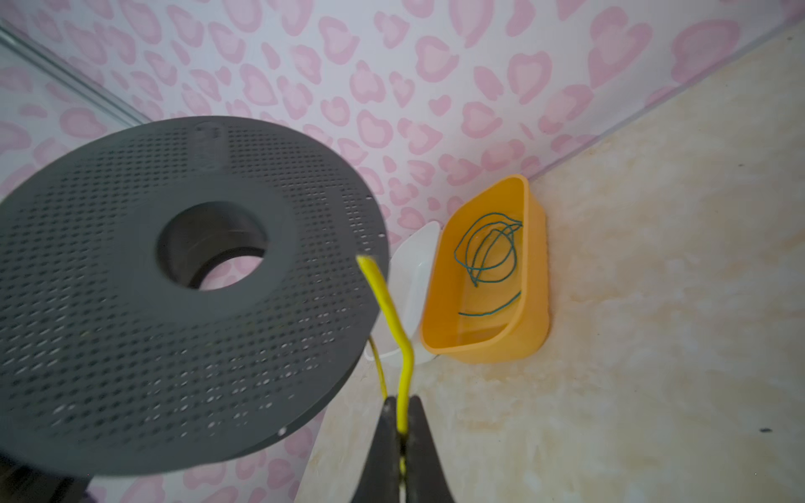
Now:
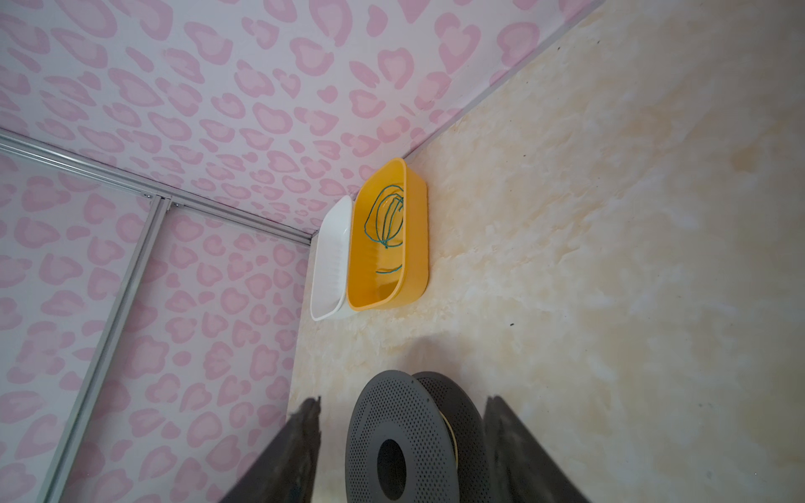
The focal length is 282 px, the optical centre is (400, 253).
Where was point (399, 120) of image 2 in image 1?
[512, 143]
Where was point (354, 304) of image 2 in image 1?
[430, 345]
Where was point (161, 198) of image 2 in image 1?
hidden
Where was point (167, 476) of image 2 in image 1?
out of view
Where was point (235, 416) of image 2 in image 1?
[243, 462]
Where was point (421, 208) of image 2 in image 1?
[541, 235]
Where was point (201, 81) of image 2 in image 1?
[318, 82]
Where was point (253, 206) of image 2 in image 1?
hidden
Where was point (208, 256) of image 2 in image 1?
hidden
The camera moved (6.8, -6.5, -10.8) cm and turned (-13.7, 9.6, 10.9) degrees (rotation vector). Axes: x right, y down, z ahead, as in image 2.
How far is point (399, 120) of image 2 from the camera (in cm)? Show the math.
In image 1: (512, 143)
Lens distortion: small, but non-square pixels can throw off triangulation
Depth ≈ 54.2 cm
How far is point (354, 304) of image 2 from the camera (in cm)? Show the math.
In image 1: (430, 345)
Lens distortion: small
With the camera's turn undone = (430, 345) rotated by (13.7, -9.6, -10.9) degrees = (392, 272)
Parallax in x = 392 − 354 = 38 px
Pixels from centre = 392 − 400 = -8 px
Depth = (focal length × move right − pixels from centre × move ahead) / parallax = (282 × 6.8 − (-8) × (-10.8)) / 38 = (1917.6 − 86.4) / 38 = 1831.2 / 38 = 48.2 cm
